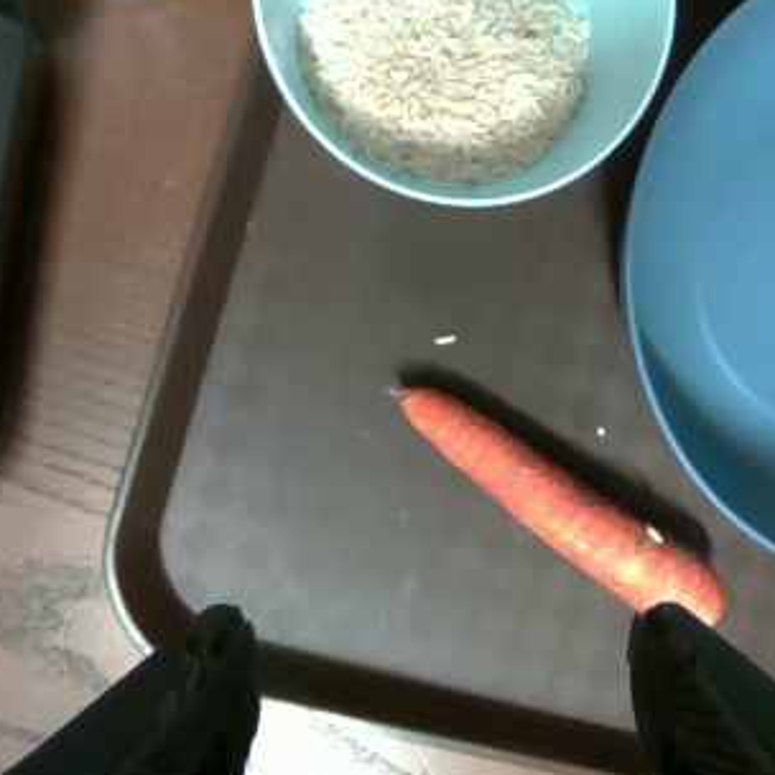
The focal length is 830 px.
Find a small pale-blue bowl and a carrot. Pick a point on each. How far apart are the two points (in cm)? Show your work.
Small pale-blue bowl: pixel (638, 24), depth ≈ 24.7 cm
Carrot: pixel (610, 544), depth ≈ 26.9 cm
Offset in the image plane ≈ 16.0 cm
Depth offset = 26.9 - 24.7 = 2.2 cm
Straight-line distance = √(offset in the image plane² + depth offset²) = √(16.0² + 2.2²) = 16.2 cm
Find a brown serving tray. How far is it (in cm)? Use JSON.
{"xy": [296, 516], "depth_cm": 28.1}
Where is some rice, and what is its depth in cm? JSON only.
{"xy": [444, 24], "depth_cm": 26.1}
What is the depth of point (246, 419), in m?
0.276
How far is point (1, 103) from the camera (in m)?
0.261
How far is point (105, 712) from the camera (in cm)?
6.7
